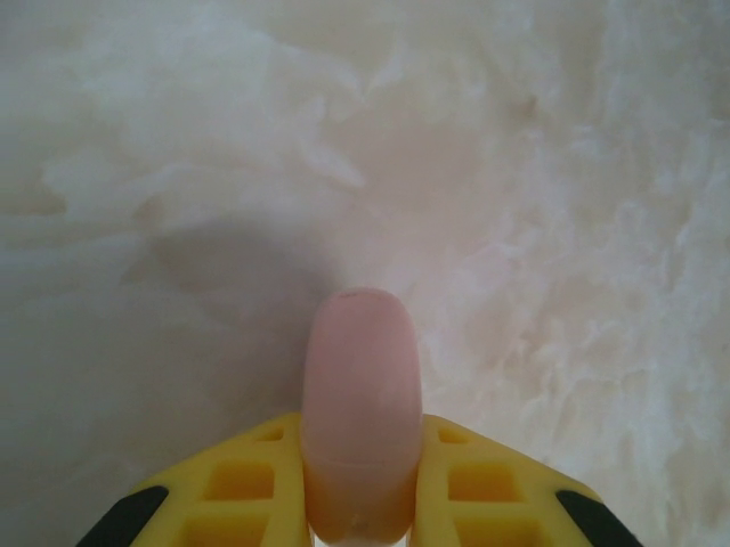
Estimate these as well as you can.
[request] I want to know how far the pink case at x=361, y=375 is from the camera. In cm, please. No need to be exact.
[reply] About 7cm.
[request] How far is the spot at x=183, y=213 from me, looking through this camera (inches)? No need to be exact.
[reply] About 4in.
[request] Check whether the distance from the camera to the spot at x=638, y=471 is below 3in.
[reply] No.
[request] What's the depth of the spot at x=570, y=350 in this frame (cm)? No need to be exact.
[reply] About 17cm.
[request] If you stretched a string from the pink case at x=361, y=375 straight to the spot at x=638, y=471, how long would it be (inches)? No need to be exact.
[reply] About 7in.
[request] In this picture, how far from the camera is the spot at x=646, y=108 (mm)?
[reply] About 206mm.
